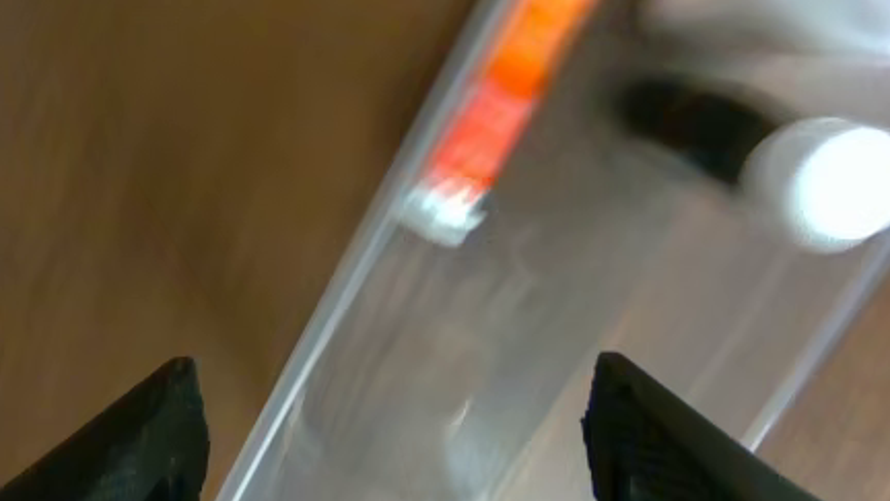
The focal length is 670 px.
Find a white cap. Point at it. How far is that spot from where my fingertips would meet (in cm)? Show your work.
Where the fingertips would meet: at (396, 390), depth ≈ 9.5 cm
White cap: at (833, 176), depth ≈ 17.3 cm
Forward = object depth − fingertip depth = 17.3 − 9.5 = 7.8 cm
Right of the fingertips ≈ 11.3 cm
Down from the fingertips ≈ -2.8 cm
Total distance = √(forward² + right² + down²) = √(7.8² + 11.3² + (-2.8)²) = 14.0 cm
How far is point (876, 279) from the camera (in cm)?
29.2
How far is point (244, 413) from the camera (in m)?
0.312
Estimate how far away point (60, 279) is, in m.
0.304
